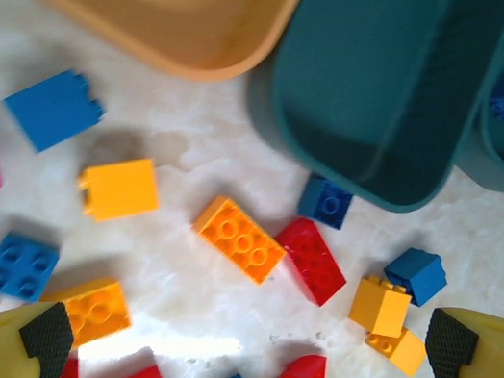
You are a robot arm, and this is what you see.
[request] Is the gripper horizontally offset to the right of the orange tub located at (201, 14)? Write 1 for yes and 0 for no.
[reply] 1
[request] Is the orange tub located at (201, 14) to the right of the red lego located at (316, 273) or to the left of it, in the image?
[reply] left
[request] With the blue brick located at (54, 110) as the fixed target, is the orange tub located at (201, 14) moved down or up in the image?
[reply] down
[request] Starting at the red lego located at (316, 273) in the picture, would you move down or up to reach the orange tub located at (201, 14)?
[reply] up
